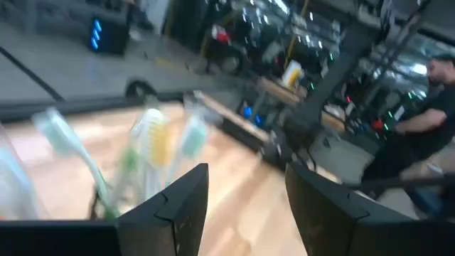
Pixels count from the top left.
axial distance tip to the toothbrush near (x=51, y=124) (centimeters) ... 4.8
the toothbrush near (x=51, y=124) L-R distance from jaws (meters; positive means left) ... 0.129
